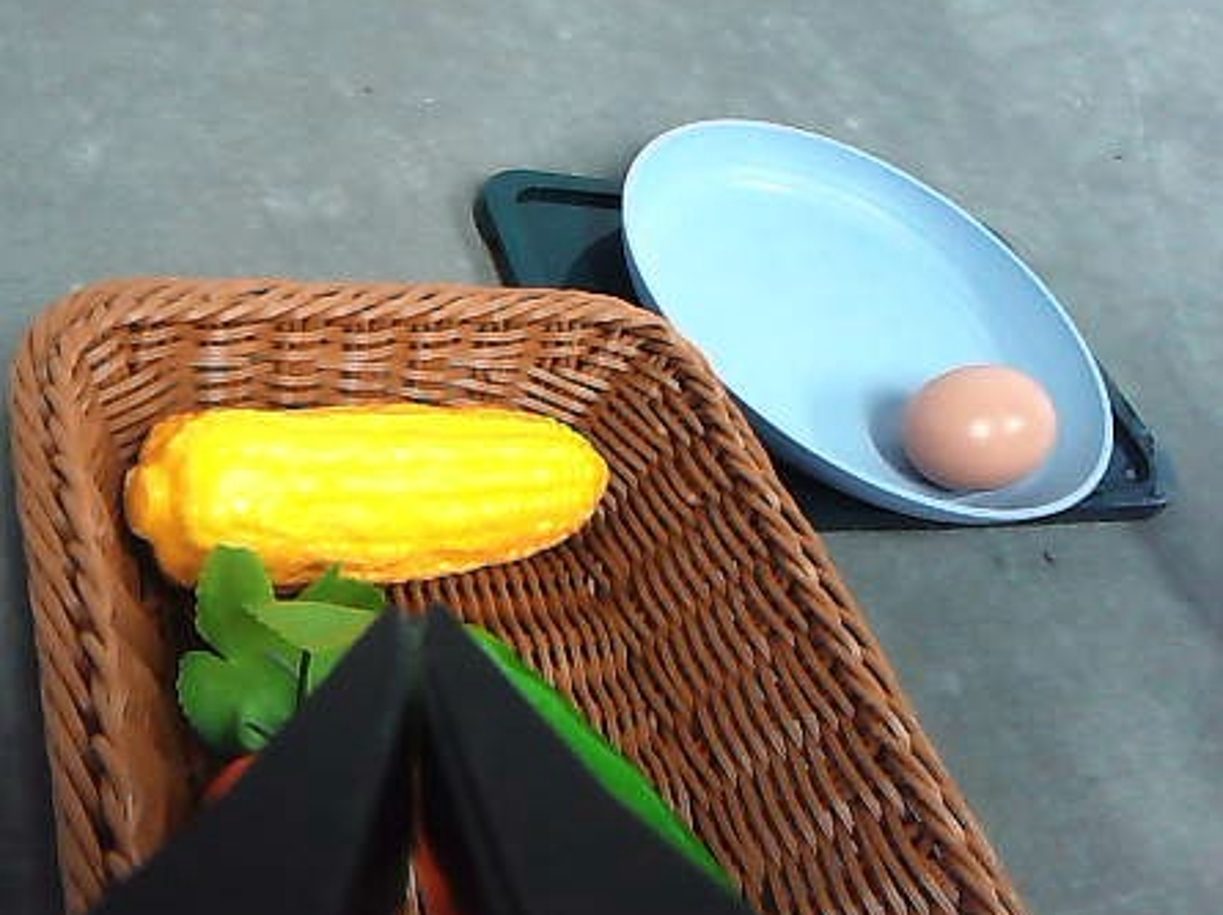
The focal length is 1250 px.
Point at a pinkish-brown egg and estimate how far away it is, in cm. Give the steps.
Pixel: (979, 427)
Opposite edges: (979, 366), (979, 490)
Span in the image = 490 − 366 = 124 px
Physical span ≈ 4.5 cm
Depth = focal length × physical span ÷ span in the image = 1250 × 4.5 ÷ 124 = 45.4 cm
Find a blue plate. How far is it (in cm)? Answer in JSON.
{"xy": [831, 284], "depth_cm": 52.2}
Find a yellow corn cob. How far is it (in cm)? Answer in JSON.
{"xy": [399, 490], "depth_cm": 30.6}
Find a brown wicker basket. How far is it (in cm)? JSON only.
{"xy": [699, 625], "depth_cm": 34.0}
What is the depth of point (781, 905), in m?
0.30
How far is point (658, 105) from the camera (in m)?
0.59
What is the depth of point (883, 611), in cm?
41.4
